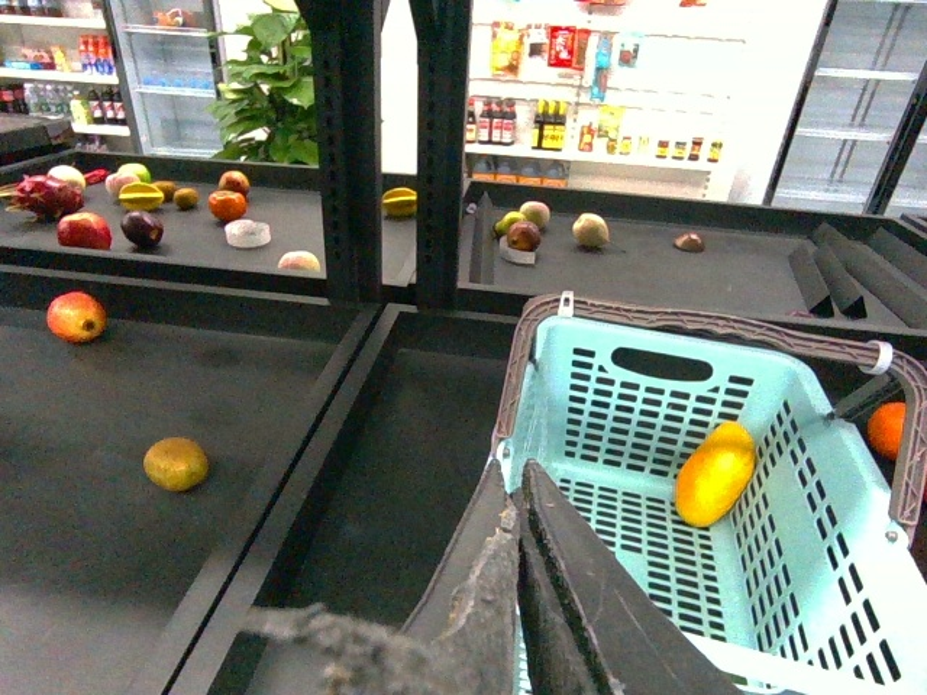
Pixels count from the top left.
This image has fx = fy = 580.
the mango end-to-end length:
11 cm.
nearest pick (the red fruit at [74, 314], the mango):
The mango.
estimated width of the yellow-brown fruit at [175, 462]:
7 cm.
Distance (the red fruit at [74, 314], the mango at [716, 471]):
93 cm.
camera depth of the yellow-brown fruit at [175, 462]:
64 cm.
